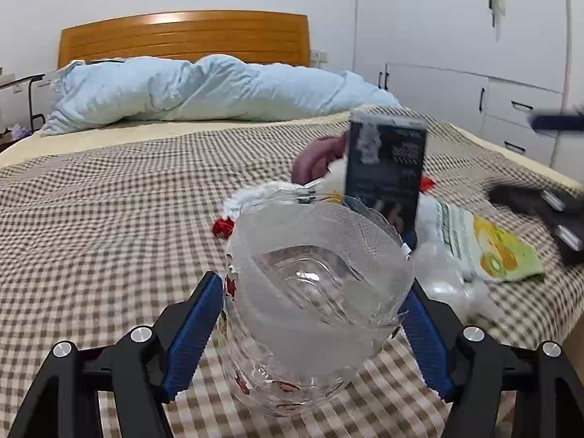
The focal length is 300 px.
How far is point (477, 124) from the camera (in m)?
1.343
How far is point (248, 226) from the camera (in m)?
0.111
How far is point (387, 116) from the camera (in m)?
0.216
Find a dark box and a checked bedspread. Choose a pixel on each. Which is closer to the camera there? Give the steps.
Dark box: at (384, 170), depth ≈ 21.9 cm
Checked bedspread: at (68, 223), depth ≈ 30.3 cm
Depths: 21.9 < 30.3
Closer: dark box
